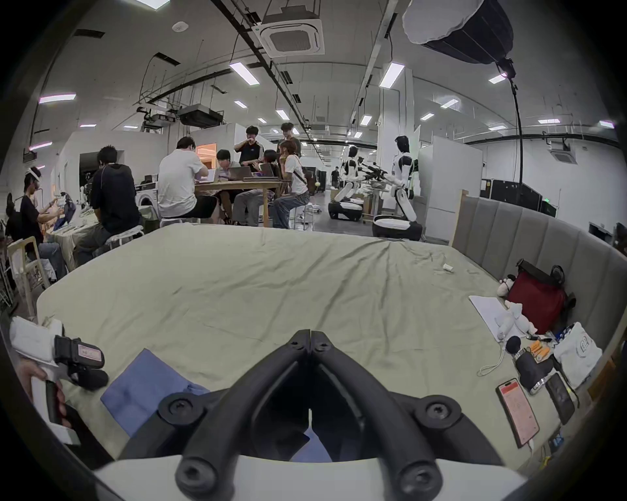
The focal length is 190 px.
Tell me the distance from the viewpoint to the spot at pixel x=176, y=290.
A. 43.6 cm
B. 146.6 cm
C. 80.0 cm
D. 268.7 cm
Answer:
A.
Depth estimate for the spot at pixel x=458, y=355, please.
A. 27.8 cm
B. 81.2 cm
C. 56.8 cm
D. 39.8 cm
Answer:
A.
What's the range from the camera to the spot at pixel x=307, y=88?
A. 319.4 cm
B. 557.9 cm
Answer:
B.
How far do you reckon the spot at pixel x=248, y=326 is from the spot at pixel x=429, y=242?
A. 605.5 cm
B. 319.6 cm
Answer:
B.
